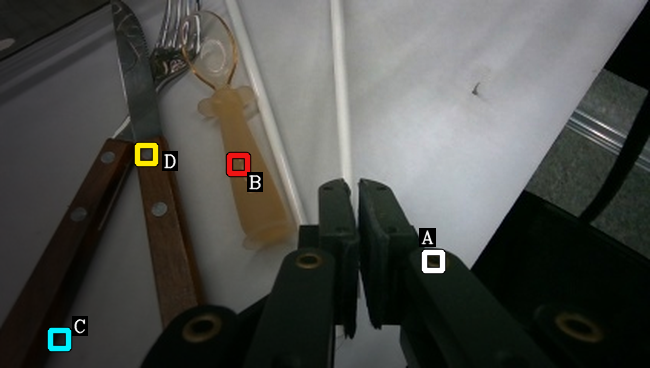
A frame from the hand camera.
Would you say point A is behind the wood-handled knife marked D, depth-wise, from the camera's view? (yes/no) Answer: no
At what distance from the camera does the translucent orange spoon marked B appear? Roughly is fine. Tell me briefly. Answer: Somewhere near 14 cm.
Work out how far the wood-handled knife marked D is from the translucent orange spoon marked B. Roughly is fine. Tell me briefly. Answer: Around 4 cm.
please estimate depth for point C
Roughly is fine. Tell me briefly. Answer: About 12 cm from the camera.
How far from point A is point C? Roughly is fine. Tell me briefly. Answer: About 14 cm, straight-line.
